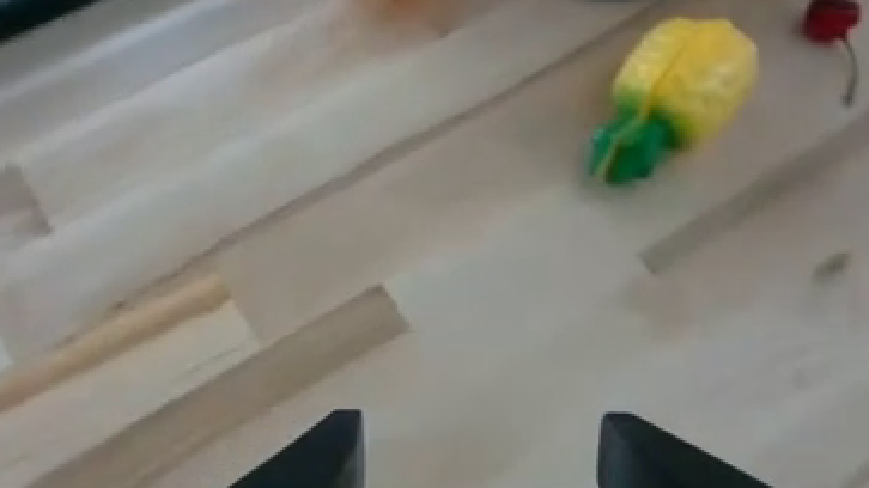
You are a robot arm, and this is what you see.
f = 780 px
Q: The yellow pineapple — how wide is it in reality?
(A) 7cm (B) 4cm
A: (B)
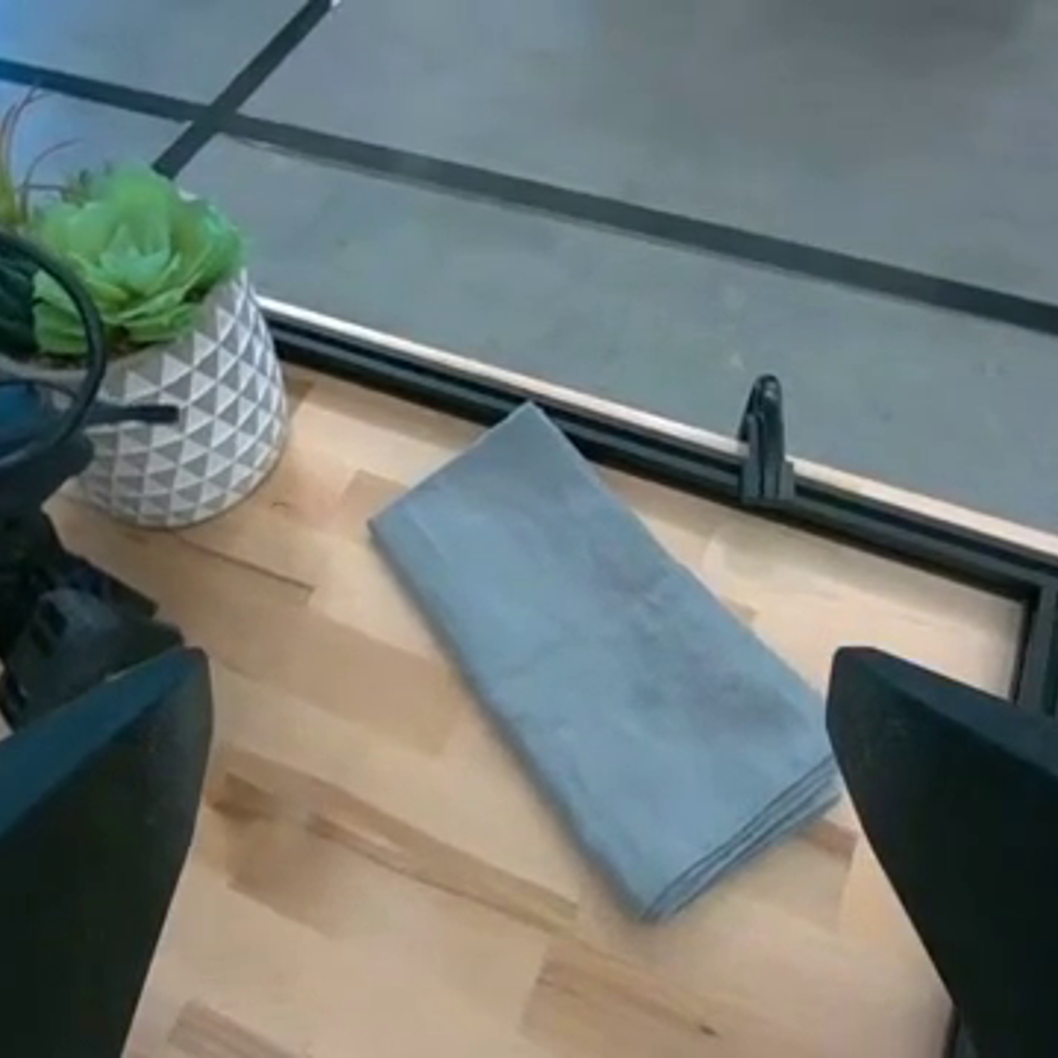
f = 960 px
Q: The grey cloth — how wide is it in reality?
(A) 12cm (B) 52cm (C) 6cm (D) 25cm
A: (A)
